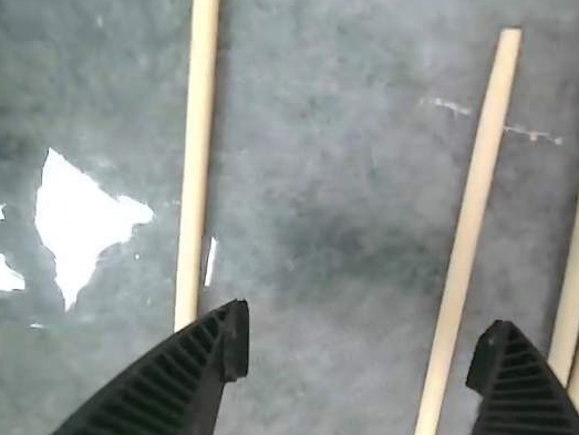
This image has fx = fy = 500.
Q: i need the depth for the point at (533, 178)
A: 0.131 m
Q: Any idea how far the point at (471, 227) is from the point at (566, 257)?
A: 0.028 m
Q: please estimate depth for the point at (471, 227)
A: 0.133 m
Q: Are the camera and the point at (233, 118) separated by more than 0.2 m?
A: No
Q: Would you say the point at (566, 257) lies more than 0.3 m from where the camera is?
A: No
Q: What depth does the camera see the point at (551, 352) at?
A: 0.139 m
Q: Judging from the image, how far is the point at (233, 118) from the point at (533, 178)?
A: 0.079 m
